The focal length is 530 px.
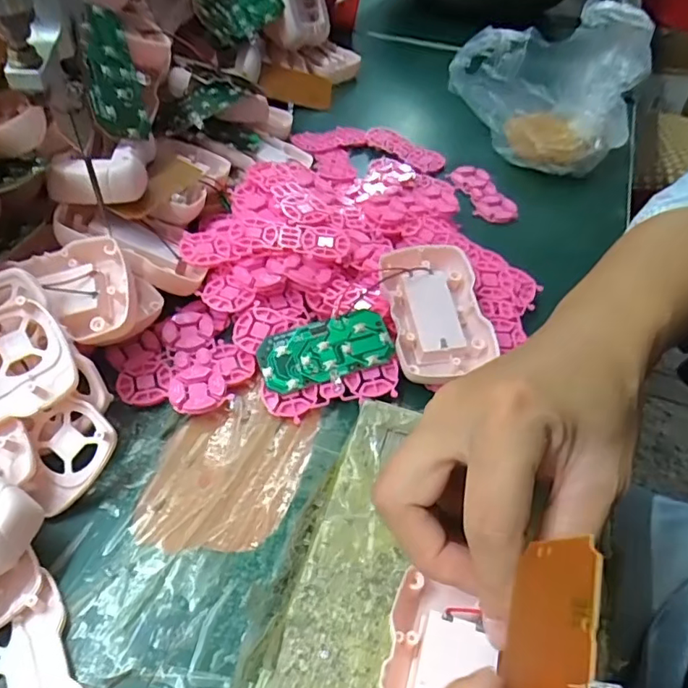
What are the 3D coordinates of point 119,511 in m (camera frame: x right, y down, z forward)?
(-0.108, 0.080, 0.242)

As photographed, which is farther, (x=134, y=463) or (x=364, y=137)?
(x=364, y=137)

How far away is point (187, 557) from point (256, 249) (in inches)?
7.46

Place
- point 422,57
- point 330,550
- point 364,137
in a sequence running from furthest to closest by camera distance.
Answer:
1. point 422,57
2. point 364,137
3. point 330,550

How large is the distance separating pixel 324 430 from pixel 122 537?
0.370ft

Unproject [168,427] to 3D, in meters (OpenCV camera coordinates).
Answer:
(-0.093, 0.045, 0.276)

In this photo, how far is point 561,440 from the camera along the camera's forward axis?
0.589 feet

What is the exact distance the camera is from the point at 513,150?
1.556ft

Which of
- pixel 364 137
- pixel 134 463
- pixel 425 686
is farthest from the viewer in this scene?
pixel 364 137

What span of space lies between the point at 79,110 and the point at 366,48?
0.53 meters

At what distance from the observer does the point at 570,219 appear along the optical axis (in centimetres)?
45.2

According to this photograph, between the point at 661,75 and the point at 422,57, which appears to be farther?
the point at 661,75

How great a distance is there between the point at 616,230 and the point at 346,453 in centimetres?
31.8

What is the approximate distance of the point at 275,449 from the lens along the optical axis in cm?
27.5

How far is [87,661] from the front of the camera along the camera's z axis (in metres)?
0.20

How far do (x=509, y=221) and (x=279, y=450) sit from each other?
27.6 centimetres

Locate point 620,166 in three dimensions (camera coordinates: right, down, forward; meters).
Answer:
(0.240, -0.152, 0.496)

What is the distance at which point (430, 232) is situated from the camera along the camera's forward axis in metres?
0.39

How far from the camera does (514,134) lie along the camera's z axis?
46.4 cm

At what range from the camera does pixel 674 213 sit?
265 millimetres

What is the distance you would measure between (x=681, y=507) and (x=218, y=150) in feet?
1.40

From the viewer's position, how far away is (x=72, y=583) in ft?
0.71

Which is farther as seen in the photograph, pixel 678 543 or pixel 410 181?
pixel 410 181
